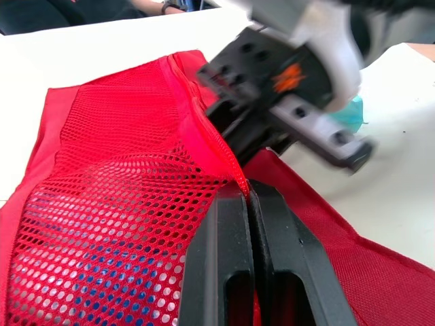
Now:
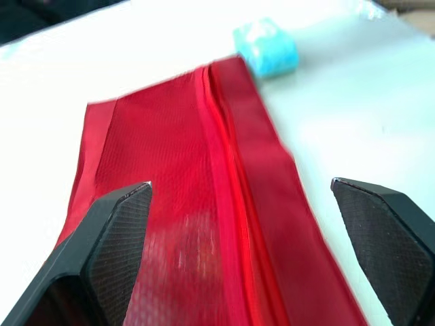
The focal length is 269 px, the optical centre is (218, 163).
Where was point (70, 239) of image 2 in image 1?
on the gripper
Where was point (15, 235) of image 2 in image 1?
out of view
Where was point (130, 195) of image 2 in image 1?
on the gripper
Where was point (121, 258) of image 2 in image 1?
on the gripper
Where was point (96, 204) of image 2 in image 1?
on the gripper
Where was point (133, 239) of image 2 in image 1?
on the gripper
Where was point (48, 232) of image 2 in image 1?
out of view
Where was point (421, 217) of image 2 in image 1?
on the gripper
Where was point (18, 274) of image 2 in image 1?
out of view
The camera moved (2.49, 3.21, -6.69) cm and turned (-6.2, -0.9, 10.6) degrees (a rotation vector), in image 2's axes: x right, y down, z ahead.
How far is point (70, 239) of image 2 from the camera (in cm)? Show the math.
Same point in image 1: it moves with the camera, so can't triangulate
Depth ~ 6.3 cm
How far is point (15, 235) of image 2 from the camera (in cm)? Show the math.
Same point in image 1: out of view, so can't triangulate
Depth ~ 19.8 cm
